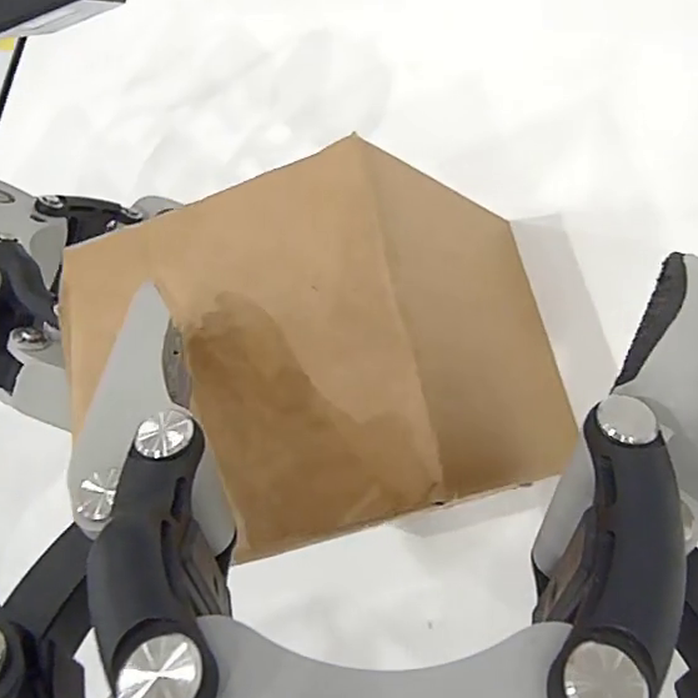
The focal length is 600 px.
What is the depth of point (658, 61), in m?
0.177
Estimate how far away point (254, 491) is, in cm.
12.7
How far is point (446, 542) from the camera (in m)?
0.195
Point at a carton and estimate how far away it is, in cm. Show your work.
Location: (346, 331)
Opposite edges: (244, 182), (360, 529)
Size in the image = sqrt((360 - 244)**2 + (529 - 182)**2) = 366 px
Real size ~ 7.9 cm
Distance from the camera = focal length * real size / size in the image = 600 * 7.9 / 366 = 13.0 cm
